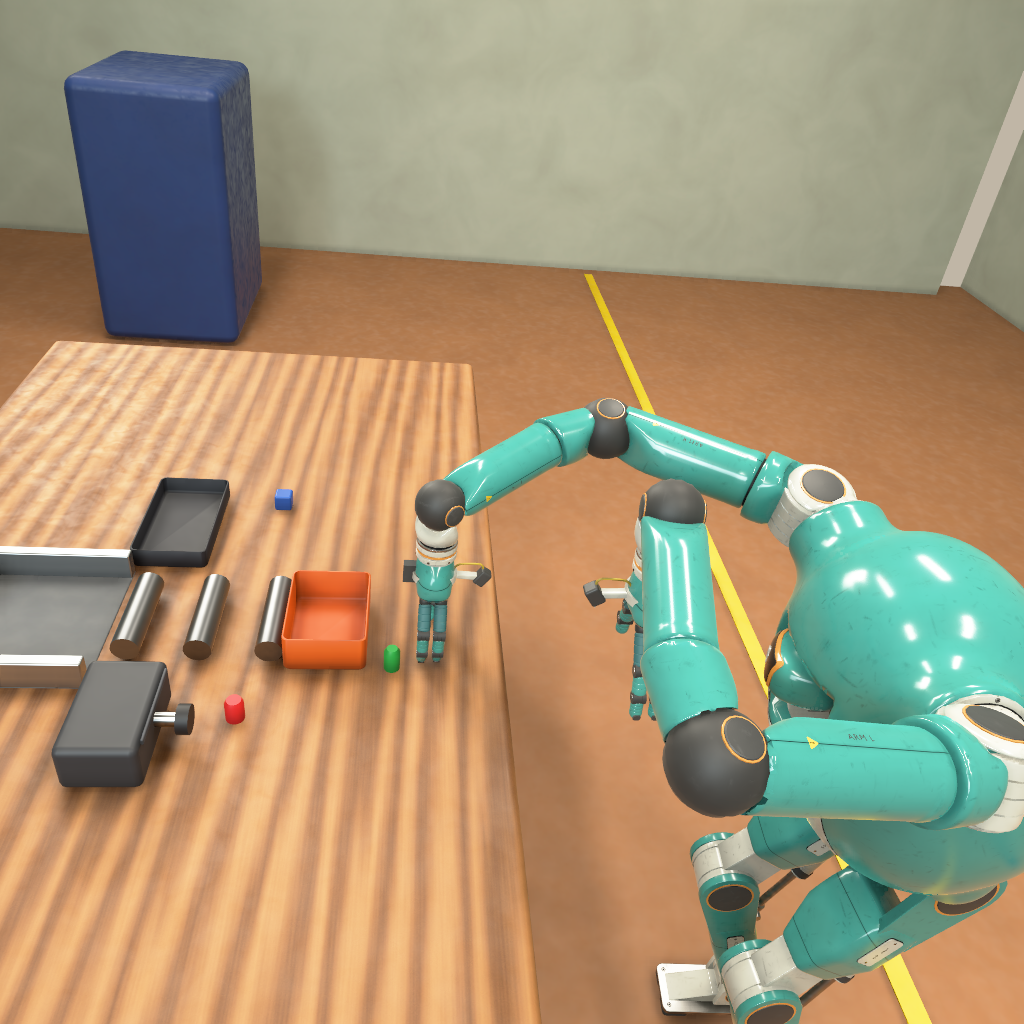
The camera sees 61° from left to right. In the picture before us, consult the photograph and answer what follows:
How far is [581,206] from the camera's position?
526.9 cm

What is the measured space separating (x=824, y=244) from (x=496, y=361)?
2614 mm

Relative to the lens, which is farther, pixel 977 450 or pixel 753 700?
pixel 977 450

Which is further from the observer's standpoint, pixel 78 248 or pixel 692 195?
pixel 692 195

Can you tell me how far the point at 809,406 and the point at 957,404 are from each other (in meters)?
0.830

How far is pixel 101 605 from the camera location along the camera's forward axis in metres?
1.342

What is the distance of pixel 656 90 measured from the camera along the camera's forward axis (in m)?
4.935

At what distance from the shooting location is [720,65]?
488.8cm

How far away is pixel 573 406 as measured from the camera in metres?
3.925

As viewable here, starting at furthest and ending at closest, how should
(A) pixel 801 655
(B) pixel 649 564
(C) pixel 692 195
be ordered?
(C) pixel 692 195, (A) pixel 801 655, (B) pixel 649 564

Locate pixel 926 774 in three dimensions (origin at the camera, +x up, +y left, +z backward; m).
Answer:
(-0.240, -0.379, -0.798)

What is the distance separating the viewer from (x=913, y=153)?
206.80 inches

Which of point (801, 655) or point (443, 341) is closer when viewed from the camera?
point (801, 655)

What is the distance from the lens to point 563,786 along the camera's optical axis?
2.195m

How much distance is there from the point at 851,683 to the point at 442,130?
15.304 feet

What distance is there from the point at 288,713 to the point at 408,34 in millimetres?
4488

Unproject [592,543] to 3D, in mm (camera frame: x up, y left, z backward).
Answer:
(-111, -283, -3070)

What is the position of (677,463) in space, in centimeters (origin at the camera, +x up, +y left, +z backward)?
(7.1, -24.3, -128.2)

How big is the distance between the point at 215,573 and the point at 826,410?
342.0 cm

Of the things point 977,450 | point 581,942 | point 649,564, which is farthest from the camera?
point 977,450

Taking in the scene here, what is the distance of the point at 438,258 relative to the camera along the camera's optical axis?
537.8cm

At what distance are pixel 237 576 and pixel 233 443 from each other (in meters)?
0.432

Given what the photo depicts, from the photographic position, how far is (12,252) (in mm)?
4767
